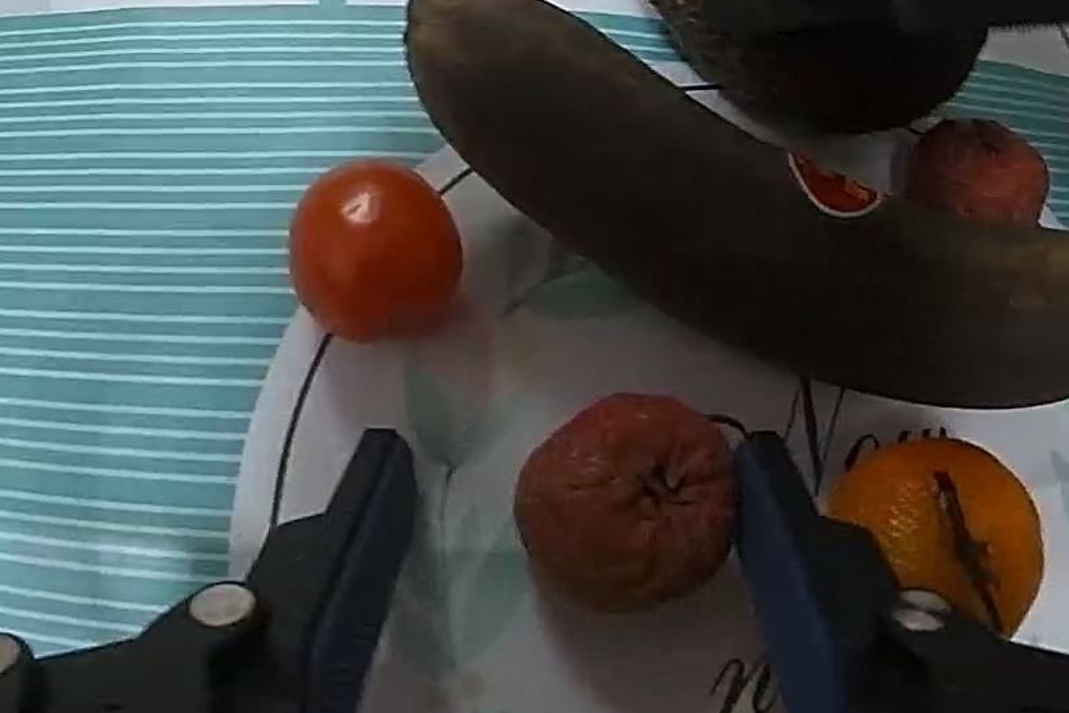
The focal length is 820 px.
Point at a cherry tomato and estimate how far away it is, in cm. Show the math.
Location: (369, 244)
Endpoints: (375, 160), (375, 339)
Size in the image = 339 - 160 = 179 px
Real size: about 2.7 cm
Distance from the camera = focal length * real size / size in the image = 820 * 2.7 / 179 = 12.4 cm
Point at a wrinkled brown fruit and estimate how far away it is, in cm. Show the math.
Location: (627, 495)
Endpoints: (524, 545), (730, 462)
Size in the image = sqrt((730 - 524)^2 + (545 - 462)^2) = 222 px
Real size: about 3.1 cm
Distance from the camera = focal length * real size / size in the image = 820 * 3.1 / 222 = 11.5 cm
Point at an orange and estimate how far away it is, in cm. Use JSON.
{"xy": [906, 488], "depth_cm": 10.9}
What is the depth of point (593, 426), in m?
0.110
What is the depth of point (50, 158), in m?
0.137
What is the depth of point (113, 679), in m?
0.068
